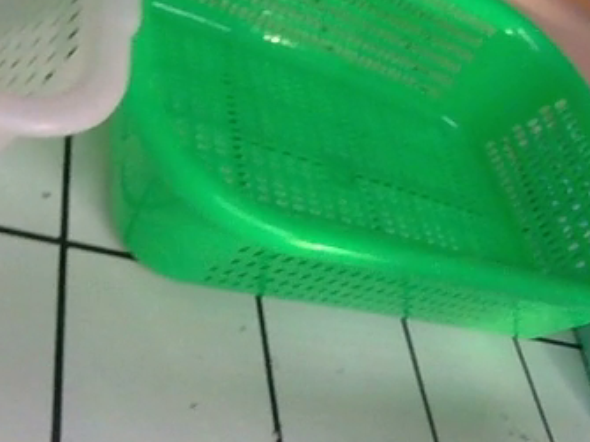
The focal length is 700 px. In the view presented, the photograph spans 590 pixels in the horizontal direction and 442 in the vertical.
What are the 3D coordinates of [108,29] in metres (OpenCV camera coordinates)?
(-0.063, -0.065, 0.234)

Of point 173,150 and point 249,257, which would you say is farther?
point 249,257

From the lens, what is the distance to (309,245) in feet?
0.81

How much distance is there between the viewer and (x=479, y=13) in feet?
1.65

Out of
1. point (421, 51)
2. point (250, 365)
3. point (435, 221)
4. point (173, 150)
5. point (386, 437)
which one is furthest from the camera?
point (421, 51)

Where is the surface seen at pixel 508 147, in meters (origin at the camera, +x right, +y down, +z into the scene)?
(0.164, -0.057, 0.539)

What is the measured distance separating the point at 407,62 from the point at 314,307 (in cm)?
23.4

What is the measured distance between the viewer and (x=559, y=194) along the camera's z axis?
49.9 centimetres

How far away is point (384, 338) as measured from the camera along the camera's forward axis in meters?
0.39

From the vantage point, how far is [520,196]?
520 mm

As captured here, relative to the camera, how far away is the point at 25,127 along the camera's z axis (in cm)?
19.0

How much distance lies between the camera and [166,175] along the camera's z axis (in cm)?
23.1

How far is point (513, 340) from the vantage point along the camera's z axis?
1.497 feet

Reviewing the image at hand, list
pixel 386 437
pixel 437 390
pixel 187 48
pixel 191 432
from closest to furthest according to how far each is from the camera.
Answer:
pixel 191 432
pixel 386 437
pixel 437 390
pixel 187 48

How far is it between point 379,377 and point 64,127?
230 millimetres

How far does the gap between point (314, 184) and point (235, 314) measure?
0.12 meters

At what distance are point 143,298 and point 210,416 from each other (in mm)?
59

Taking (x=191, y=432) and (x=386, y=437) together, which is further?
(x=386, y=437)

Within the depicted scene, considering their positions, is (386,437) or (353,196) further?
(353,196)

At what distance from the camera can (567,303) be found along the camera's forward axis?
33.0 centimetres

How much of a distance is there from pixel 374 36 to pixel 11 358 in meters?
0.34

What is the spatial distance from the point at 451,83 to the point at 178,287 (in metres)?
0.31

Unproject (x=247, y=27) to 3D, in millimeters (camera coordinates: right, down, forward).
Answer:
(-31, -127, 456)
